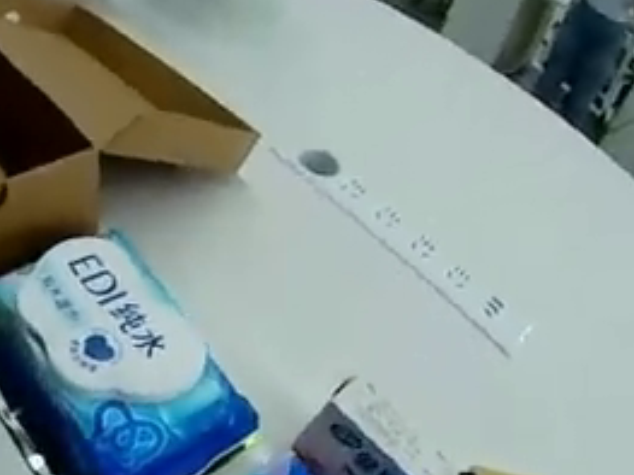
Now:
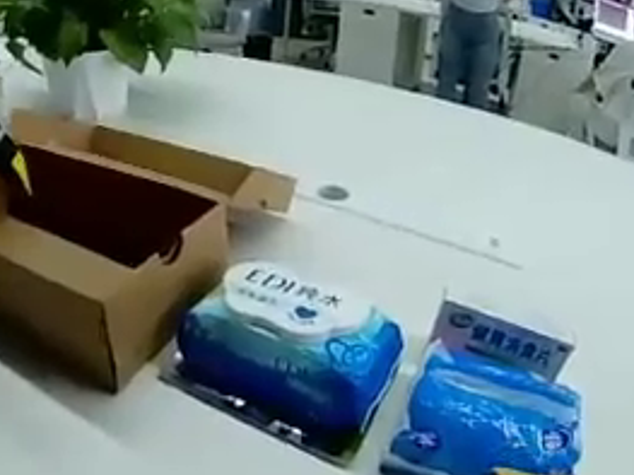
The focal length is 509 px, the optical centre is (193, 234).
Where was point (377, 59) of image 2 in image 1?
[489, 26]
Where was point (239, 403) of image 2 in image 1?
[13, 414]
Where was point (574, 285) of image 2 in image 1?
[566, 410]
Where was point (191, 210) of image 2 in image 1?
[61, 147]
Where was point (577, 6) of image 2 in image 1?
out of view
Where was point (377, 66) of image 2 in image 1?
[486, 33]
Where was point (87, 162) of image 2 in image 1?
[2, 54]
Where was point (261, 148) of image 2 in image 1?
[272, 79]
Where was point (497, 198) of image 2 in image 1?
[531, 245]
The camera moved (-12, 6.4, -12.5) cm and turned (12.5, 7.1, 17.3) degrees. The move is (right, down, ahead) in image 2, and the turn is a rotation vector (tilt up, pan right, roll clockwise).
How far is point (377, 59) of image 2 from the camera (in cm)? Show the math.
Match in image 1: (489, 26)
Lens distortion: too large to triangulate
Estimated depth ≈ 301.6 cm
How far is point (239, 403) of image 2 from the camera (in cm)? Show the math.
Match in image 1: (13, 414)
Lens distortion: too large to triangulate
Estimated depth ≈ 34.7 cm
